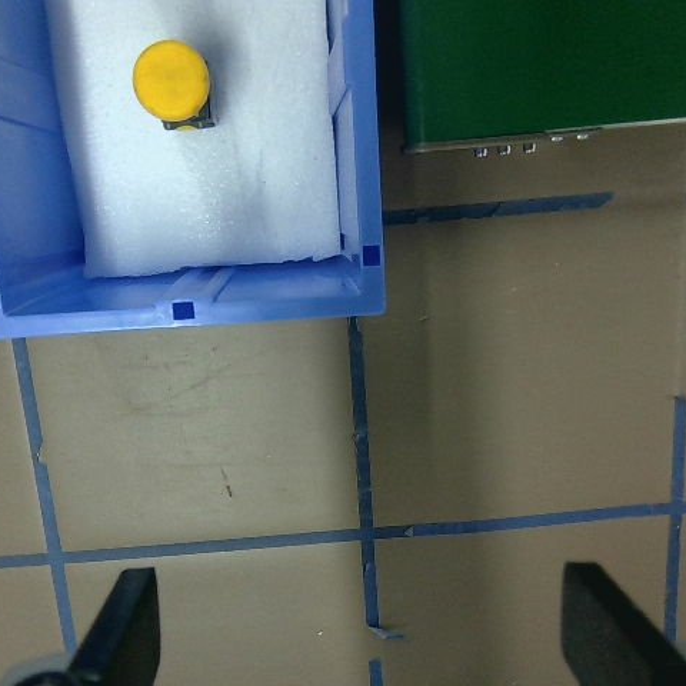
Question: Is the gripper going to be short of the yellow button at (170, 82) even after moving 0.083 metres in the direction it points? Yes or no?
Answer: Yes.

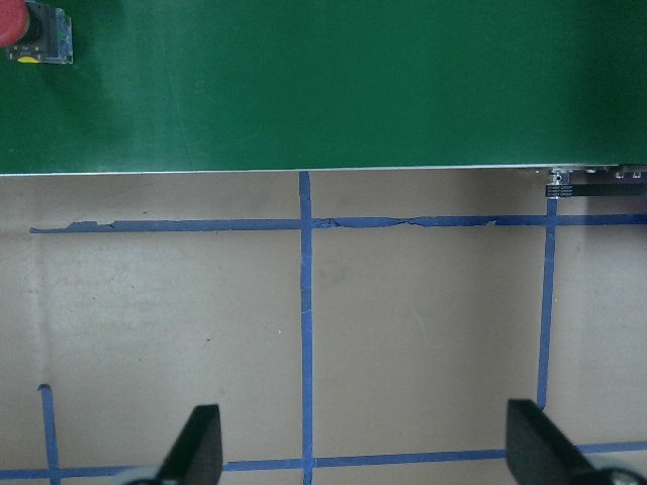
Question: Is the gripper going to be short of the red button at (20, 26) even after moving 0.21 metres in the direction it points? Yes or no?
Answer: No.

